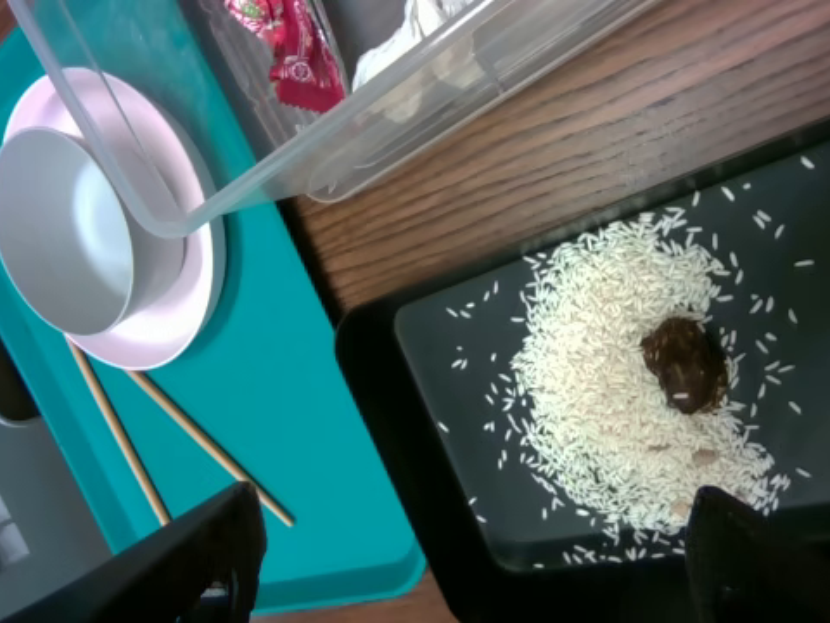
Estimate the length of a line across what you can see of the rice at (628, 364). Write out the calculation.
True size ≈ 15.0 cm
Endpoints: (596, 234), (669, 532)
Apparent size = √((669 − 596)² + (532 − 234)²) = 307 px
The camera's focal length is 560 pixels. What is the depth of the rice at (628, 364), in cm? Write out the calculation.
Distance from the camera = focal length × true size ÷ apparent size = 560 × 15.0 ÷ 307 = 27.4 cm
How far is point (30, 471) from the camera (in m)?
0.441
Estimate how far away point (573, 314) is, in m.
0.263
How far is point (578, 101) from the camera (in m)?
0.243
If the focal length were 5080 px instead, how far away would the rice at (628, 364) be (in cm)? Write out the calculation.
Distance from the camera = focal length × true size ÷ apparent size = 5080 × 15.0 ÷ 307 = 248.2 cm
